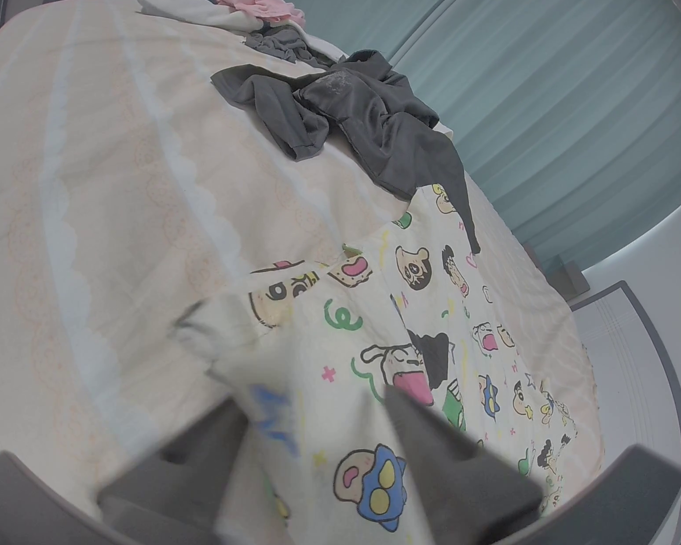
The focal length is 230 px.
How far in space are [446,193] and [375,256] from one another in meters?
0.219

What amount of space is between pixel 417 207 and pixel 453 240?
0.255ft

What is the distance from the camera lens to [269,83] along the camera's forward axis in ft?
0.503

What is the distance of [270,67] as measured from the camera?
10.58 inches

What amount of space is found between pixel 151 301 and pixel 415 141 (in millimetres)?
318

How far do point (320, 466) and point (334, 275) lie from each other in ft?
0.321

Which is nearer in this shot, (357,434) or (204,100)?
(357,434)

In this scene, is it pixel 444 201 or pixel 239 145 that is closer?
pixel 239 145

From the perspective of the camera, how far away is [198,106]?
0.143 meters

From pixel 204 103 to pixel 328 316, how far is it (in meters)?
0.205

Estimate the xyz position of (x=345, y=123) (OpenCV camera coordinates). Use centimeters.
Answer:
(0.8, -14.4, 19.9)

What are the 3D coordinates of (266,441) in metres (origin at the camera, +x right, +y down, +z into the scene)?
(-0.028, 0.068, 0.075)

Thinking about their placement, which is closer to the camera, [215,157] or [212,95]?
[215,157]

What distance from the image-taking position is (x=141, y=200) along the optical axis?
89 millimetres

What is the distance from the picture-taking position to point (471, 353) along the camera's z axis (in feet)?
0.651

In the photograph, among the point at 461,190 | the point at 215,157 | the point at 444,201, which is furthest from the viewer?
the point at 461,190

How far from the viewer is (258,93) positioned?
146 millimetres

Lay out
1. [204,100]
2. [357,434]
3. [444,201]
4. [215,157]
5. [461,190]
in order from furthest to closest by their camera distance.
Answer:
[461,190] → [444,201] → [204,100] → [215,157] → [357,434]

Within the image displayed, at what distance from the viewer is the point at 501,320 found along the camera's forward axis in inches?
11.82

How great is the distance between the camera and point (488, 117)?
3.242 ft

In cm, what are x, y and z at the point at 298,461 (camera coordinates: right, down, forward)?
(-1.6, 8.0, 7.8)

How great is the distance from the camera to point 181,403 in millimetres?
64

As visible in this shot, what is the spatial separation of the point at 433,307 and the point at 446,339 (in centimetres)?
2.7
